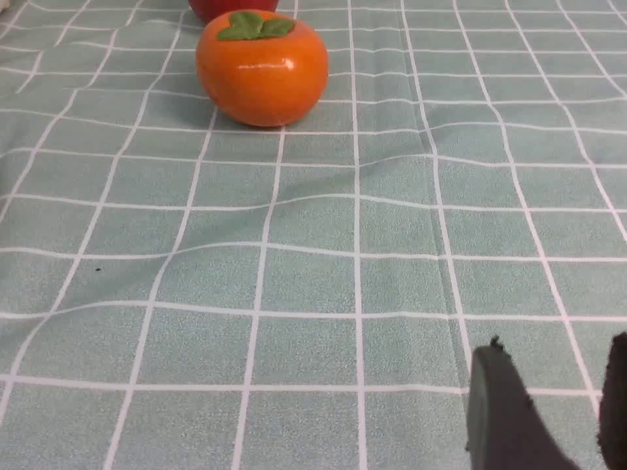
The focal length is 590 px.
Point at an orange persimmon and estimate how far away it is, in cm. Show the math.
Location: (261, 65)
Endpoints: (200, 37), (322, 95)
Span in the image = sqrt((322 - 200)^2 + (95 - 37)^2) = 135 px
Physical span: about 8.3 cm
Distance = focal length * physical span / span in the image = 590 * 8.3 / 135 = 36.3 cm
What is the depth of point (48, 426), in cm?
23.5
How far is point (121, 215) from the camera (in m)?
0.325
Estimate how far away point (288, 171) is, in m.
0.354
